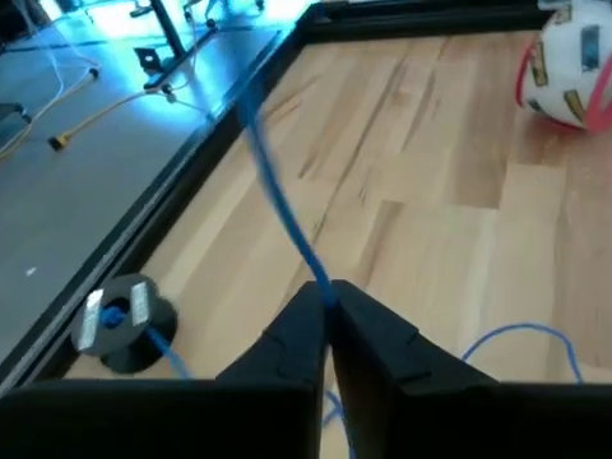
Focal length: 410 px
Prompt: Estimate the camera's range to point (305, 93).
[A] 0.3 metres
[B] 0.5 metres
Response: B

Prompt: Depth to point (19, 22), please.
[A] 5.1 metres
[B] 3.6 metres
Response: B

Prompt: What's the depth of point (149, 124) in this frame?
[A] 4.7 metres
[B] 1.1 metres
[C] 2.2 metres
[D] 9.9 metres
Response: C

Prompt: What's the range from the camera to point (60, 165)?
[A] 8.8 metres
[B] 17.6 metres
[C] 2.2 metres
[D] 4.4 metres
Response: C

